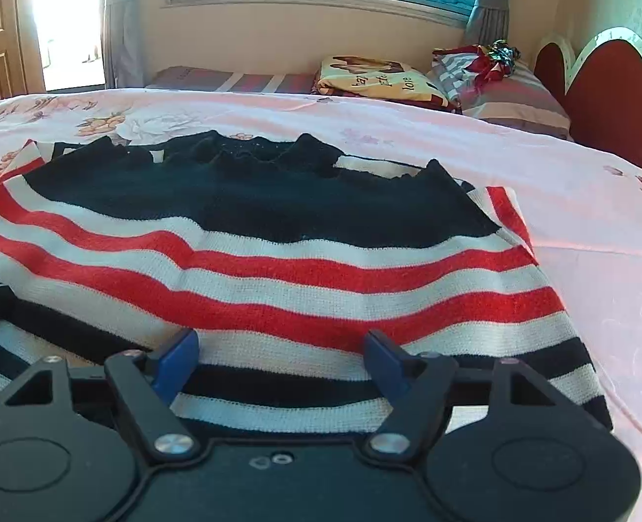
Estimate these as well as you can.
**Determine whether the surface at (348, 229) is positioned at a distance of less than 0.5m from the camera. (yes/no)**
yes

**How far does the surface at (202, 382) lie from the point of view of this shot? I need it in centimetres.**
It's 14cm away.

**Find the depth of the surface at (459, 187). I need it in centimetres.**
I'd say 25cm.

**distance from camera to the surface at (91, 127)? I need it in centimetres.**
Depth: 36cm.

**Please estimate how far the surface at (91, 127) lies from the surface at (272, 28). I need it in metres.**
Estimated: 1.53m.

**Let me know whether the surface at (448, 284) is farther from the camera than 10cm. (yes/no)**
yes

